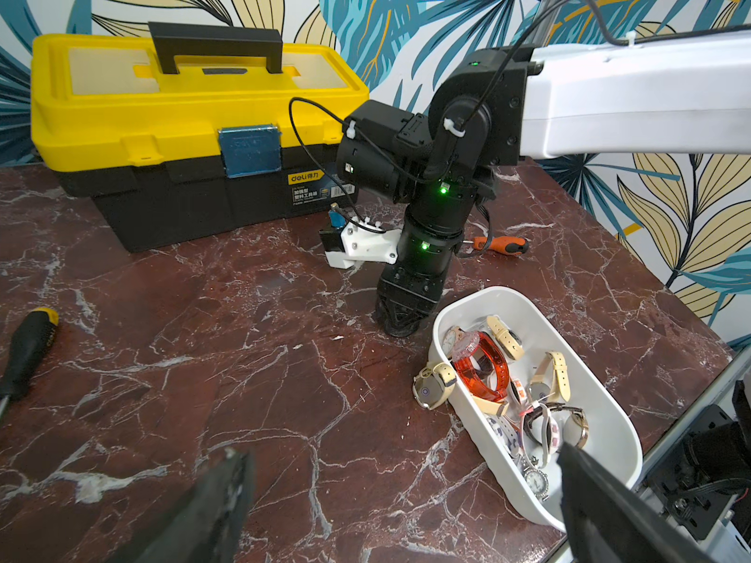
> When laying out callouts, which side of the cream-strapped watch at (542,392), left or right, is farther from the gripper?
Right
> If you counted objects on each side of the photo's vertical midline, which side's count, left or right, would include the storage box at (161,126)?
Left
